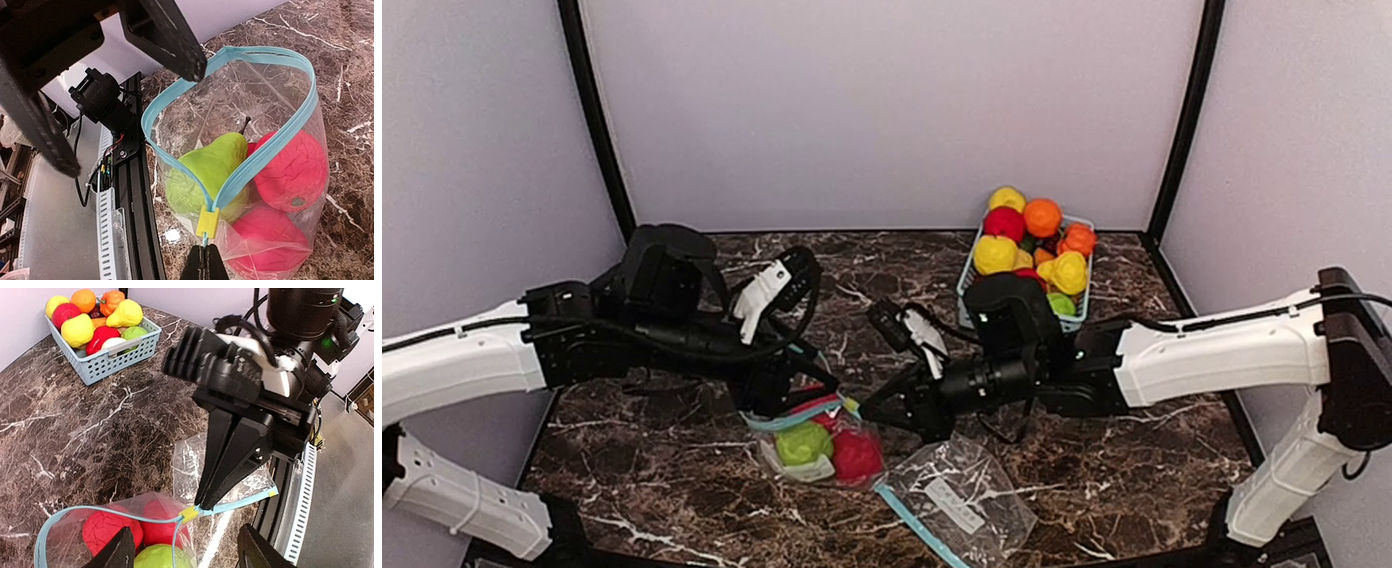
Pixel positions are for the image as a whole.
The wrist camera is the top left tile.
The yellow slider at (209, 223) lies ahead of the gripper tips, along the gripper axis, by 0.006 m.
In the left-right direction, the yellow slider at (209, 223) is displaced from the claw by 0.002 m to the right.
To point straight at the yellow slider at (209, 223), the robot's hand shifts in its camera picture up.
